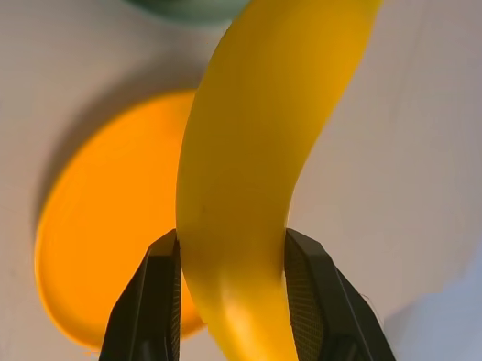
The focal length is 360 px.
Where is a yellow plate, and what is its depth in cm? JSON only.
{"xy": [112, 221], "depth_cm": 22.9}
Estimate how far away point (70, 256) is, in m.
0.223
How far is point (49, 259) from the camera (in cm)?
21.3
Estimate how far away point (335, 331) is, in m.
0.082
